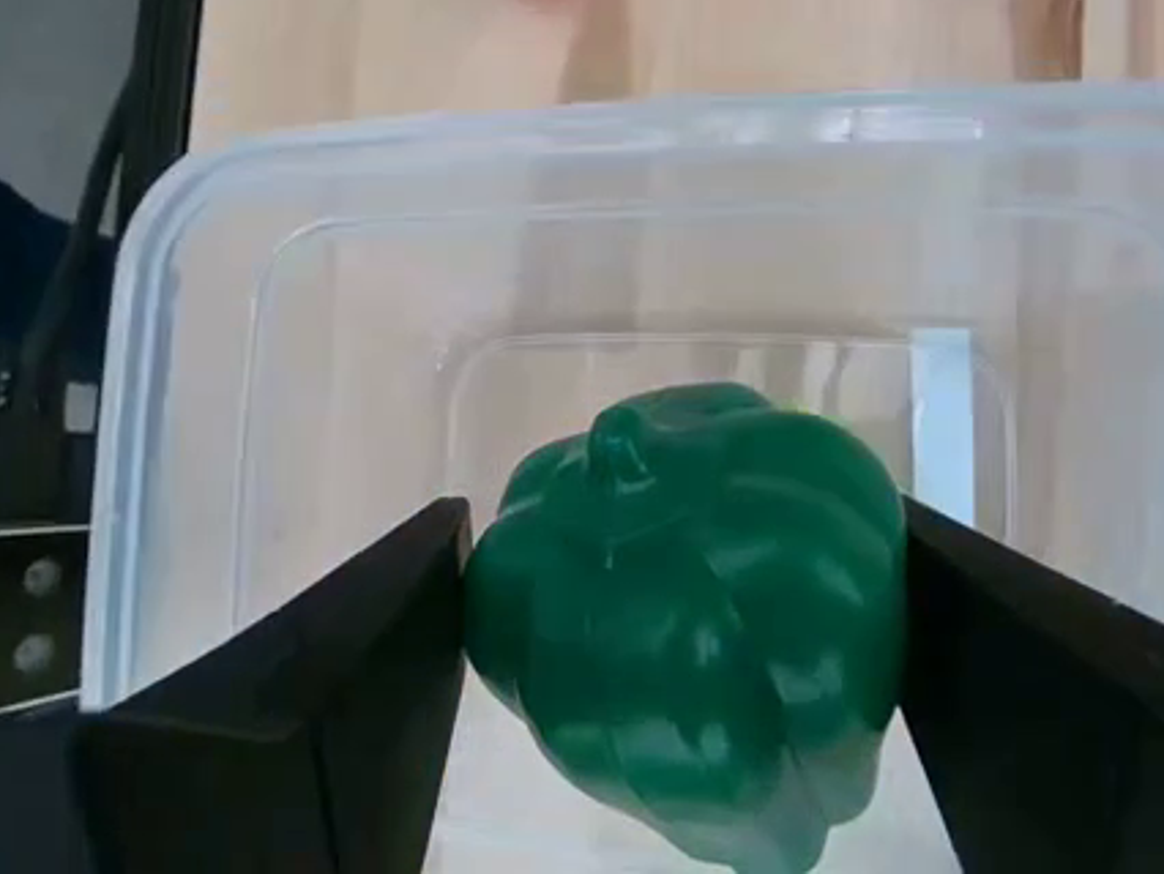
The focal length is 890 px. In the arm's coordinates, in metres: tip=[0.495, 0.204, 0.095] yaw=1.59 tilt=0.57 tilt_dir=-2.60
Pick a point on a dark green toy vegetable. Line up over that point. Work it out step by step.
Dark green toy vegetable: pixel (684, 637)
Spot straight below the gripper: (682, 534)
Error right in the picture: about 0.006 m
Error up in the picture: about -0.008 m
Picture right, in the arm's axes = (cos(yaw), sin(yaw)) = (cos(1.59), sin(1.59)) = (-0.019, 1.000)
Picture up, in the arm's axes = (-sin(yaw), cos(yaw)) = (-1.000, -0.019)
Move = error right * picture right + error up * picture up = 0.006 * (-0.019, 1.000) + (-0.008) * (-1.000, -0.019) = (0.008, 0.006) m
New position = tip + move = (0.495, 0.204) + (0.008, 0.006) = (0.503, 0.210) m
Length of the move = sqrt(0.008^2 + 0.006^2) = 0.010 m
Lined up before the move (within 0.02 m)? 0.010 < 0.02, so yes
